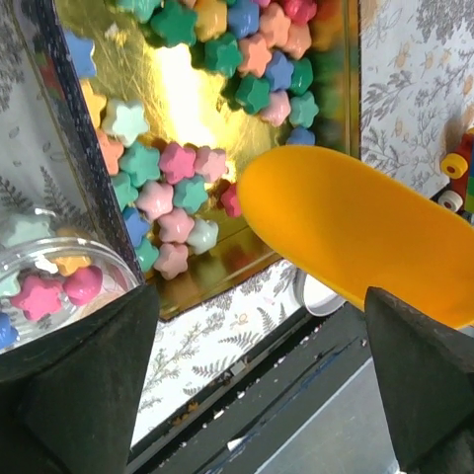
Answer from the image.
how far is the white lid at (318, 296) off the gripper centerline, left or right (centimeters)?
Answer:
For the white lid at (318, 296): 5 cm right.
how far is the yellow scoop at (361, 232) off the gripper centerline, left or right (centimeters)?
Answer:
For the yellow scoop at (361, 232): 5 cm right.
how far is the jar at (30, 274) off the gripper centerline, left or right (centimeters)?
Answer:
For the jar at (30, 274): 12 cm left.
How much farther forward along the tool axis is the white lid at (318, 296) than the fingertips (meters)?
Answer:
I'd say 0.14 m.
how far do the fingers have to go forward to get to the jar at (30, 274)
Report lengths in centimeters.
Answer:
Approx. 4 cm.
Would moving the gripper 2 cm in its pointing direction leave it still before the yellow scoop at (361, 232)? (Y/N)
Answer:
Y.
